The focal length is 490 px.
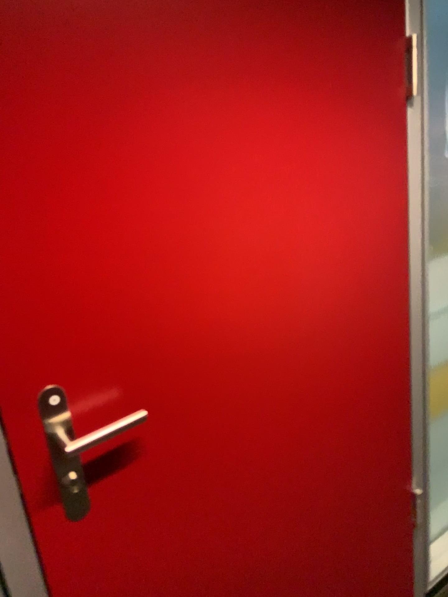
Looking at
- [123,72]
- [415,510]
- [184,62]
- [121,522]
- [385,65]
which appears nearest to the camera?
[123,72]

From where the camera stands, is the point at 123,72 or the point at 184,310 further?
the point at 184,310

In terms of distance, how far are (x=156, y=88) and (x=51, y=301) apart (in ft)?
1.17

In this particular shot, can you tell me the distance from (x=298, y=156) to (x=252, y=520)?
0.74 m

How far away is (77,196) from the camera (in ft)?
2.32

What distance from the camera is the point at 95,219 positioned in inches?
28.7

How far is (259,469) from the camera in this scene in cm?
101

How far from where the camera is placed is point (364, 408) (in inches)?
46.5

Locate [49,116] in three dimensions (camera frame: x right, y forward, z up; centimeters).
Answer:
(-24, 67, 24)

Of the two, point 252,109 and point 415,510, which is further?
point 415,510

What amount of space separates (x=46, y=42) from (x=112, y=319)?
0.40 meters

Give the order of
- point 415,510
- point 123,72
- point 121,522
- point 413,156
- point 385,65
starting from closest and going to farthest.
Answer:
point 123,72, point 121,522, point 385,65, point 413,156, point 415,510

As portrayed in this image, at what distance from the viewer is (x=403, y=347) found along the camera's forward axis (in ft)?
4.06

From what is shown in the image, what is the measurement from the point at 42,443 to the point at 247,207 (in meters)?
0.51

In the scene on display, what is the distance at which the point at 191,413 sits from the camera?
89 cm

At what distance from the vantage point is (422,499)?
55.1 inches

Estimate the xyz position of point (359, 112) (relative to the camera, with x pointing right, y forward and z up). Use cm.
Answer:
(28, 101, 37)

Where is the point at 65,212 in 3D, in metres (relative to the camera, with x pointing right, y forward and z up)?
(-0.22, 0.70, 0.11)

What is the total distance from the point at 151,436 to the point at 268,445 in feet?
0.93

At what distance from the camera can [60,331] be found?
2.38ft

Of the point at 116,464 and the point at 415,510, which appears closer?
the point at 116,464

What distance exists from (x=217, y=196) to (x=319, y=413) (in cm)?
55

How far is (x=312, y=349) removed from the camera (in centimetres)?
104
